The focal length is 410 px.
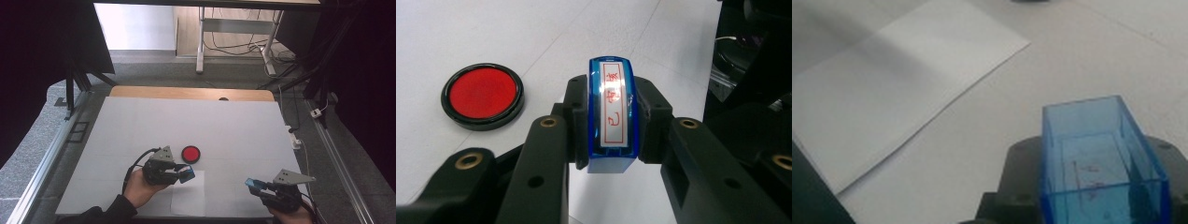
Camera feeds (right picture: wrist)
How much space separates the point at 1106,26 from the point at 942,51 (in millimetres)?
112

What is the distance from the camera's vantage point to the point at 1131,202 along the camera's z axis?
0.074 metres

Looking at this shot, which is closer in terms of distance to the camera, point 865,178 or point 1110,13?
point 865,178

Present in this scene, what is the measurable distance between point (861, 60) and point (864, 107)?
0.046 m

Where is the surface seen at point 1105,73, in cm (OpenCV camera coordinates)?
(7.0, -2.3, 24.0)

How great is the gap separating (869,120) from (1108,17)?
16.8cm

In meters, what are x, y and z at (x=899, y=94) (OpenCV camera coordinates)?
(-0.056, -0.011, 0.273)

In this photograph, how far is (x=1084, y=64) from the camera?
249mm

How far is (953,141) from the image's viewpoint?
23.7 centimetres

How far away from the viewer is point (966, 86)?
26.3cm

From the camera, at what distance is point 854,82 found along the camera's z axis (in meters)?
0.290

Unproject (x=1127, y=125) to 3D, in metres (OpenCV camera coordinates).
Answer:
(0.037, 0.004, 0.106)

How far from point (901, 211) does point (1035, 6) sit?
0.170 m

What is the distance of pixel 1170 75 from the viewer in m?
0.227

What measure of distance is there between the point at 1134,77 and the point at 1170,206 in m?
0.175

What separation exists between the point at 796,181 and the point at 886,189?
0.213ft

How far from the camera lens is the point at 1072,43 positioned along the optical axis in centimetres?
26.3

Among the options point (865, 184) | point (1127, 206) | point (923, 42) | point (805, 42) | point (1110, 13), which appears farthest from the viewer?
point (805, 42)

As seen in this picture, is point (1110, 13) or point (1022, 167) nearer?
point (1022, 167)

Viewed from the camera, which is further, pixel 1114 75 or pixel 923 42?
pixel 923 42

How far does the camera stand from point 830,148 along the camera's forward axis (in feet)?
0.844

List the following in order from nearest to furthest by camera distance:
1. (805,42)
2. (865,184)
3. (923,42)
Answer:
(865,184) → (923,42) → (805,42)

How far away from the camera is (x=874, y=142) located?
0.251 meters
